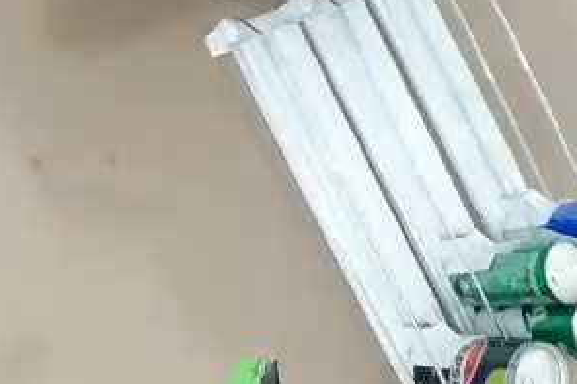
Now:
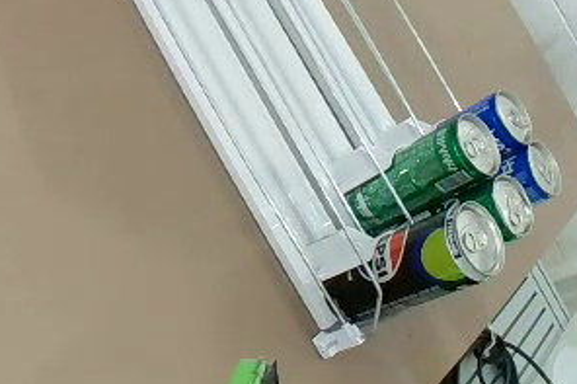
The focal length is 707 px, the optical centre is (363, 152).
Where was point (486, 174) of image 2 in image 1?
[568, 303]
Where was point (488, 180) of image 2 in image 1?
[570, 306]
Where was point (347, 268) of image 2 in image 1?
[431, 364]
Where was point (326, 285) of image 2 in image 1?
[415, 369]
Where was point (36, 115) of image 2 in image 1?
[153, 232]
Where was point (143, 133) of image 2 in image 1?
[255, 234]
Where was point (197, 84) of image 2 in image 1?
[311, 179]
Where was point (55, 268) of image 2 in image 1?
[168, 367]
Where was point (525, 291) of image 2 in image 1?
out of view
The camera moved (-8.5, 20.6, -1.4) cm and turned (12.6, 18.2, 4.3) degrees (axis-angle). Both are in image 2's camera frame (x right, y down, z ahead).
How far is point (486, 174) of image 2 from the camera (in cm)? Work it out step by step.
Match in image 1: (568, 303)
Lens distortion: too large to triangulate
Estimated depth ~ 51.5 cm
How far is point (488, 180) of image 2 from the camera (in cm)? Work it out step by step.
Match in image 1: (570, 306)
Lens distortion: too large to triangulate
Estimated depth ~ 52.5 cm
